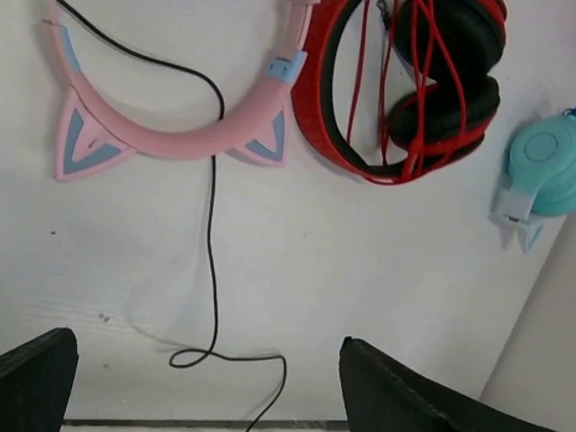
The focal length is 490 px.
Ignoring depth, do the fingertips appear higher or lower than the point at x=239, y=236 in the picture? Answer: lower
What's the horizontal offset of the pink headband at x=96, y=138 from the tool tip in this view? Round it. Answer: left 7cm
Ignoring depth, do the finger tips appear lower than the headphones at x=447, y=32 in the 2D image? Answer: yes
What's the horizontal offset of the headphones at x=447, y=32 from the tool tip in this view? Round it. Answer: right 17cm
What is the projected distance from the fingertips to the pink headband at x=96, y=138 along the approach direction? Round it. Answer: 16cm
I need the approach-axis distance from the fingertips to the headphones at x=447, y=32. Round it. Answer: 30cm
